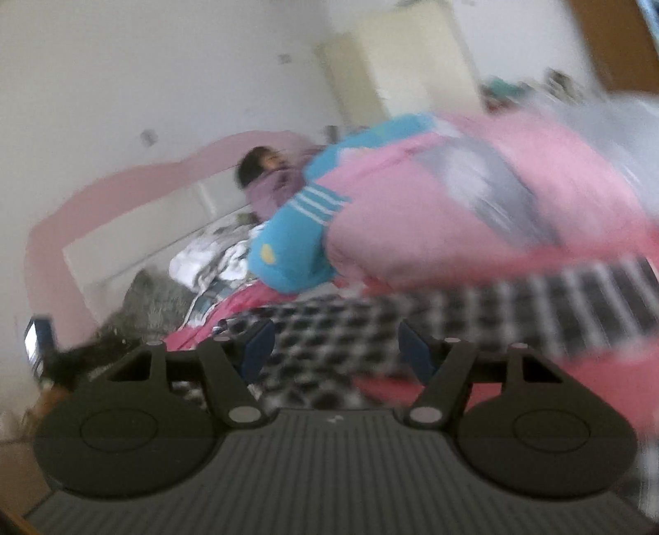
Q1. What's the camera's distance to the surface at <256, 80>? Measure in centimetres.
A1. 162 centimetres

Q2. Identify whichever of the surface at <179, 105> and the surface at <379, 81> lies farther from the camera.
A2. The surface at <379, 81>

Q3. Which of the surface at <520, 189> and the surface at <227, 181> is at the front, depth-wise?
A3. The surface at <520, 189>

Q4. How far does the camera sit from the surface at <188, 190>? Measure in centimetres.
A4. 118 centimetres

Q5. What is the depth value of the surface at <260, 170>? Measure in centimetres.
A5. 128 centimetres

